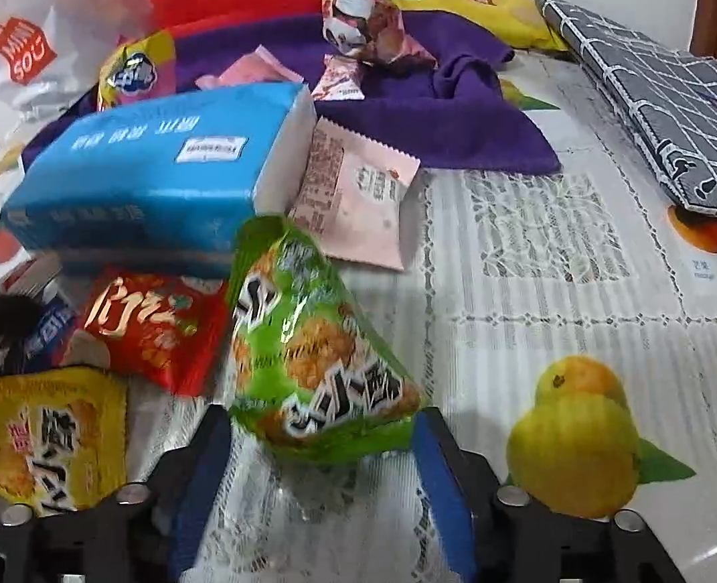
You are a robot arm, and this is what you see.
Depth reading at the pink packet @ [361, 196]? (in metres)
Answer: 0.170
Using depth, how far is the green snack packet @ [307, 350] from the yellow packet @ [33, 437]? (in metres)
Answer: 0.098
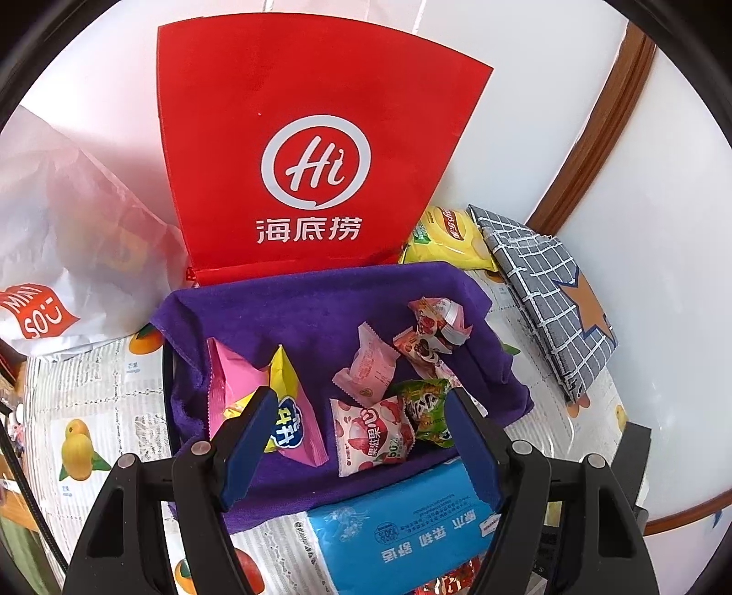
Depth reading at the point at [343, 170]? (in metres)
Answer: 0.197
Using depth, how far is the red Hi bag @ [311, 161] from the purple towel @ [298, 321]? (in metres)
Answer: 0.160
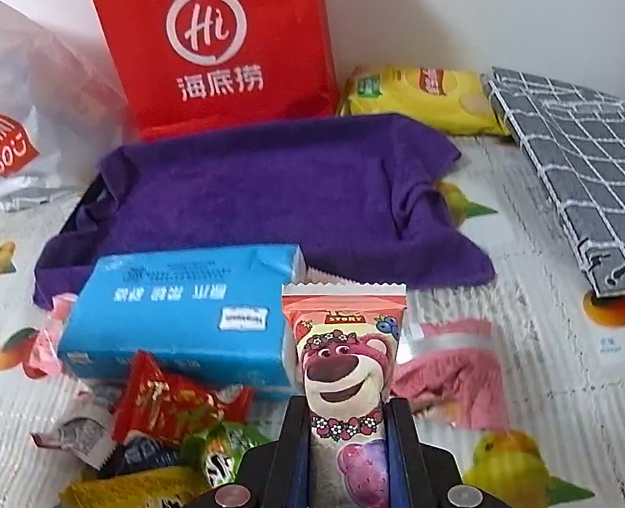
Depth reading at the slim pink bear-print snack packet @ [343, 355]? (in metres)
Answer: 0.116
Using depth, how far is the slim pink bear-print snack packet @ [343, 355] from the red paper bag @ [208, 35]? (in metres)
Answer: 0.393
